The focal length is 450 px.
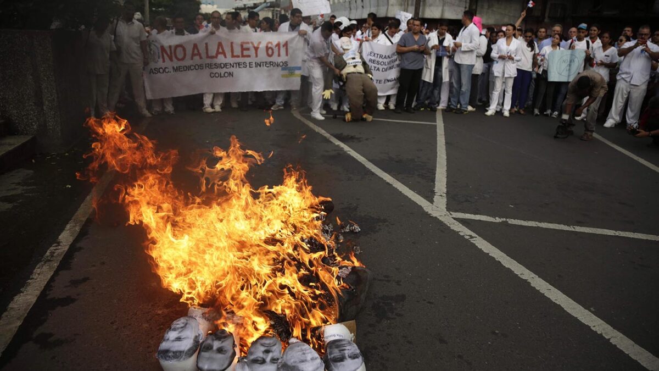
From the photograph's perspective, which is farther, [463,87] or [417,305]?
[463,87]

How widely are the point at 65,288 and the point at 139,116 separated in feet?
23.7

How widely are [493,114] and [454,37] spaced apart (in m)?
2.79

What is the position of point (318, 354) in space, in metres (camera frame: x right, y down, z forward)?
(-0.07, 1.06, 2.83)

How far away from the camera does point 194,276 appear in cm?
335

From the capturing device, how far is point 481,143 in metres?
8.84

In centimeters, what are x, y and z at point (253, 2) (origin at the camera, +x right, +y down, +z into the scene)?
(-908, -2184, 5381)

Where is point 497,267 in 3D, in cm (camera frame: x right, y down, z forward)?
(157, 77, 422)

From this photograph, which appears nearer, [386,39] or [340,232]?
[340,232]

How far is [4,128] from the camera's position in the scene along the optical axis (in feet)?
21.8

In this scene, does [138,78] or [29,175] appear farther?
[138,78]

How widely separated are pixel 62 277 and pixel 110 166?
308cm

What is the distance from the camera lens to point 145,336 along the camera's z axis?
311 cm

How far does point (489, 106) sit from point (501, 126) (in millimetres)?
2051

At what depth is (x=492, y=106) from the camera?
39.0 ft

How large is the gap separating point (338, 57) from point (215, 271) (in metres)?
7.76

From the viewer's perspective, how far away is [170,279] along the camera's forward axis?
3430mm

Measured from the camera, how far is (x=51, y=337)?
3086mm

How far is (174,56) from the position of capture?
34.6 ft

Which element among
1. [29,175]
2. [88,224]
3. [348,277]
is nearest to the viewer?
[348,277]

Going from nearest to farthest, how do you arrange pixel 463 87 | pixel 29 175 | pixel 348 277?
pixel 348 277, pixel 29 175, pixel 463 87

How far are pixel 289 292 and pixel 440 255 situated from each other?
71.9 inches

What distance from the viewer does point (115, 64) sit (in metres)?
9.39
